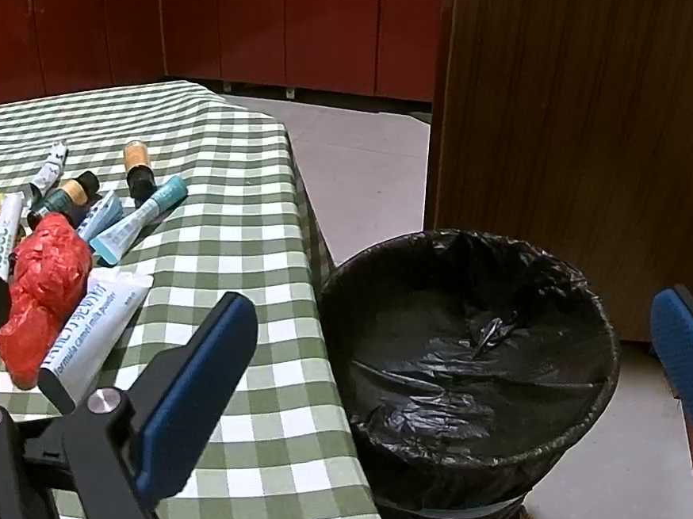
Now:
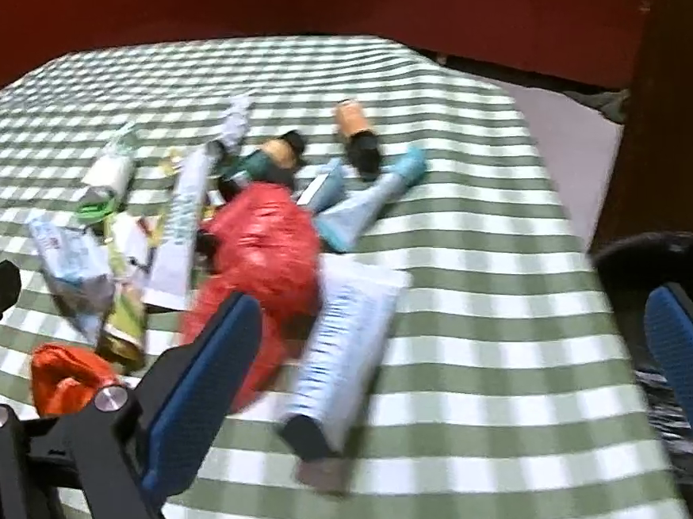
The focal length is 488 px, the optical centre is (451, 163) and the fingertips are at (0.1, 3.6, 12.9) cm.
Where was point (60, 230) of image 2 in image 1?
out of view
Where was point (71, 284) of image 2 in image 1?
out of view
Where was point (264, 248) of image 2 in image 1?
[40, 259]
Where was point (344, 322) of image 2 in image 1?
[88, 311]
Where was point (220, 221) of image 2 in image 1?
[22, 246]
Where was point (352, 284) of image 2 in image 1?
[103, 283]
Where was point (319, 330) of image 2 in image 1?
[71, 318]
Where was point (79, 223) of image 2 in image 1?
out of view
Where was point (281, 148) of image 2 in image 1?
[75, 187]
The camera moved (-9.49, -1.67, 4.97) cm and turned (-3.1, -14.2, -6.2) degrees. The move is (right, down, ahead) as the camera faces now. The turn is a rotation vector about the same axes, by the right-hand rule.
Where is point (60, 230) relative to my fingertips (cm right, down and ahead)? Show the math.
Match in image 1: out of view, so can't triangulate
Depth ≈ 21.3 cm
Right of the camera ≈ -22.7 cm
Down from the camera ≈ 3.9 cm
Offset = (right, down, depth) − fingertips = (-22.7, 3.9, 21.3) − (0.1, 3.6, 12.9) = (-22.8, 0.3, 8.4) cm
Between the fingers? no
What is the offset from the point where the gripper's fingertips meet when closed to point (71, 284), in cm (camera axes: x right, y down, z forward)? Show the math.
Match in image 1: out of view, so can't triangulate
Depth ≈ 17.5 cm
Right of the camera ≈ -18.1 cm
Down from the camera ≈ 5.8 cm
Offset = (right, down, depth) − fingertips = (-18.1, 5.8, 17.5) − (0.1, 3.6, 12.9) = (-18.2, 2.2, 4.6) cm
Between the fingers? no
